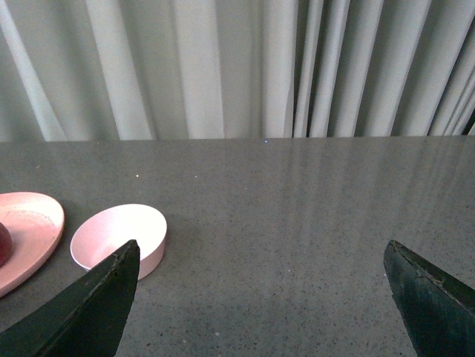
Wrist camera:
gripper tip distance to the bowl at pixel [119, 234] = 390 mm
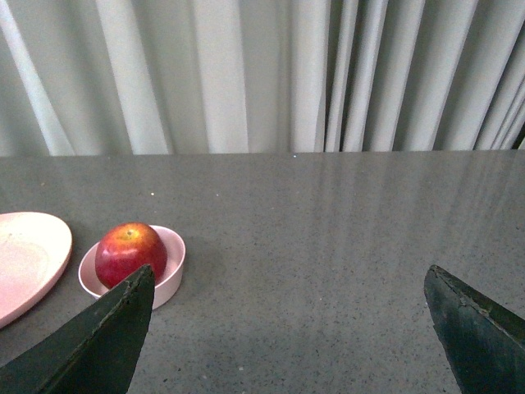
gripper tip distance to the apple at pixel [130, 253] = 297 mm
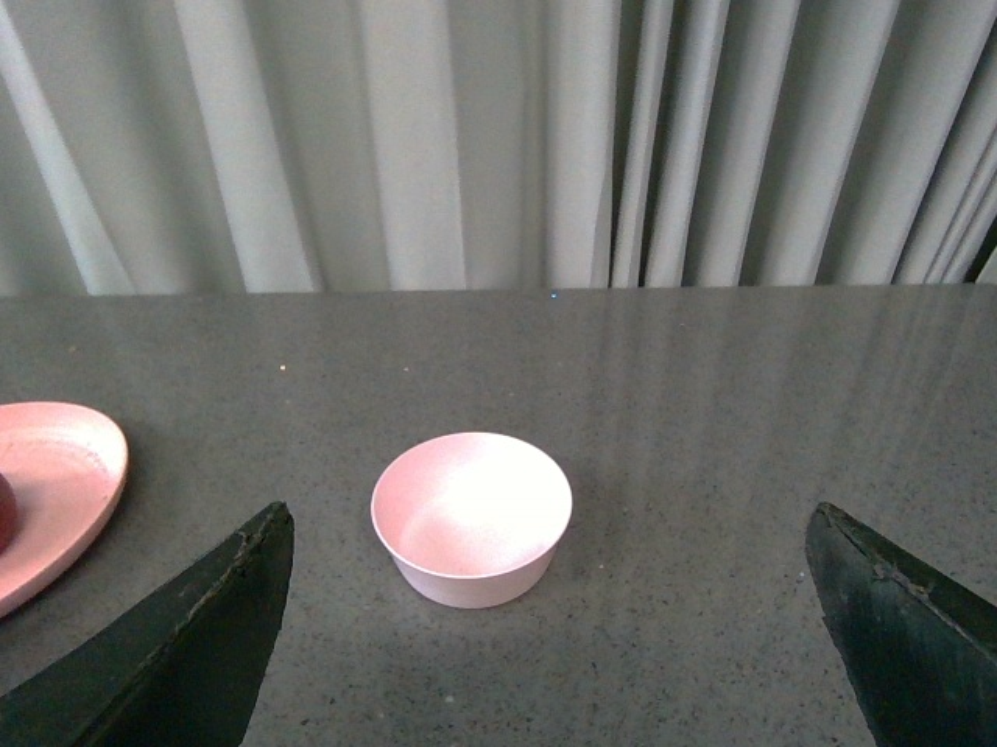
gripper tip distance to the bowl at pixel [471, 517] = 336 mm
